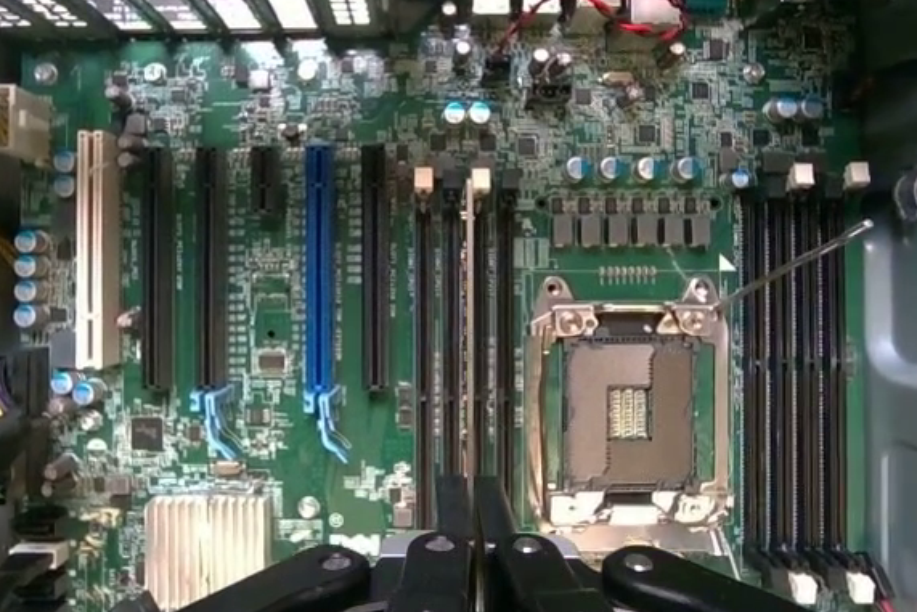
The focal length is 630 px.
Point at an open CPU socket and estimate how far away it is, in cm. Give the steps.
Position in the image: (631, 399)
Opposite edges: (525, 418), (727, 416)
Size in pixels = sqrt((727 - 525)^2 + (418 - 416)^2) = 202 px
True size ≈ 7.7 cm
Distance = focal length * true size / size in pixels = 630 * 7.7 / 202 = 24.0 cm
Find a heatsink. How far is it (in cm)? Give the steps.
Position in the image: (203, 540)
Opposite edges: (145, 552), (271, 549)
Size in pixels = sqrt((271 - 145)^2 + (552 - 549)^2) = 126 px
True size ≈ 4.5 cm
Distance = focal length * true size / size in pixels = 630 * 4.5 / 126 = 22.5 cm
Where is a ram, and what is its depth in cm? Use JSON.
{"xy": [469, 333], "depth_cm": 23.3}
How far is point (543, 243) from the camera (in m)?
0.240
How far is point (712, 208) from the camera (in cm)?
24.0
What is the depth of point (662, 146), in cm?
24.0
